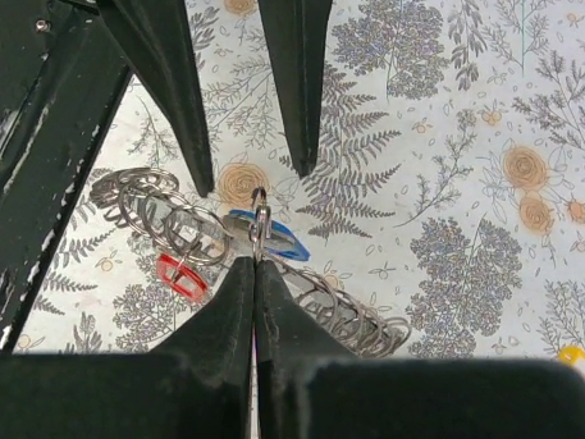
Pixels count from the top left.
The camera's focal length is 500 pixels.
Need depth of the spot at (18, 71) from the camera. 37.9 cm
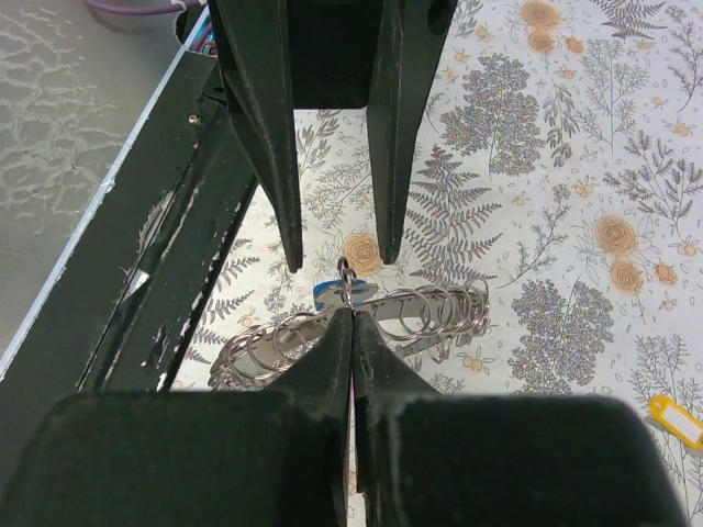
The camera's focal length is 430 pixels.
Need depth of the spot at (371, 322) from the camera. 13.1 cm
